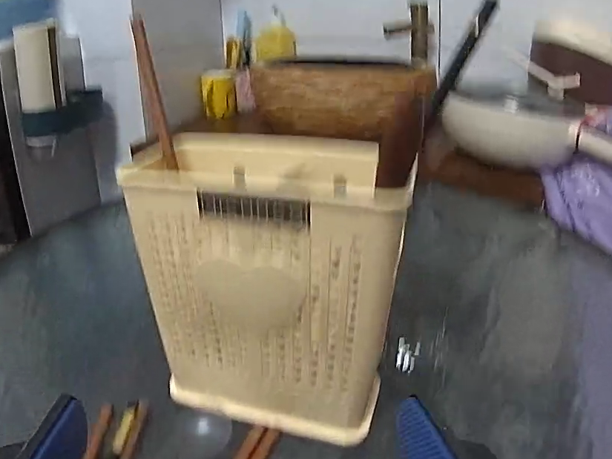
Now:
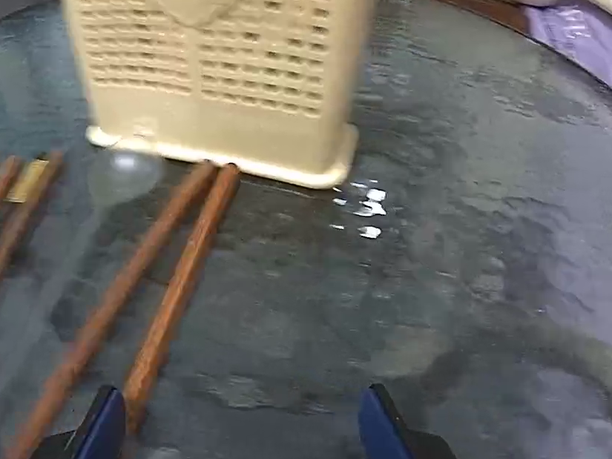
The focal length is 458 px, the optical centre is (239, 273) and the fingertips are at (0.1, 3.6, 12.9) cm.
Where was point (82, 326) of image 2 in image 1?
out of view
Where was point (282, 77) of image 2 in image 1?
[321, 369]
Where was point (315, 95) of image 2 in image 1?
[347, 380]
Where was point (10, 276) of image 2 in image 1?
out of view
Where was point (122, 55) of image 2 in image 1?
[197, 340]
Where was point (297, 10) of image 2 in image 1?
[331, 327]
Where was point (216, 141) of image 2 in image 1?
[272, 405]
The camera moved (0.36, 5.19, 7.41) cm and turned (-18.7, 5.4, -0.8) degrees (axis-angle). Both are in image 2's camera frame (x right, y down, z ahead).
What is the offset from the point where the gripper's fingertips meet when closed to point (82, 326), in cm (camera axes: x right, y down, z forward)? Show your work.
Match in image 1: out of view, so can't triangulate
Depth ~ 15.6 cm
Right of the camera ~ -5.6 cm
Down from the camera ~ 1.9 cm
Offset = (right, down, depth) - fingertips = (-5.6, 1.9, 15.6) - (0.1, 3.6, 12.9) = (-5.7, -1.7, 2.7) cm
Between the fingers? no
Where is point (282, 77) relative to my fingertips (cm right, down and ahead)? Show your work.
Match in image 1: (321, 369)
Lens distortion: too large to triangulate
Depth ~ 17.1 cm
Right of the camera ~ 1.7 cm
Down from the camera ~ -7.9 cm
Offset = (right, down, depth) - fingertips = (1.7, -7.9, 17.1) - (0.1, 3.6, 12.9) = (1.6, -11.5, 4.2) cm
Between the fingers? no
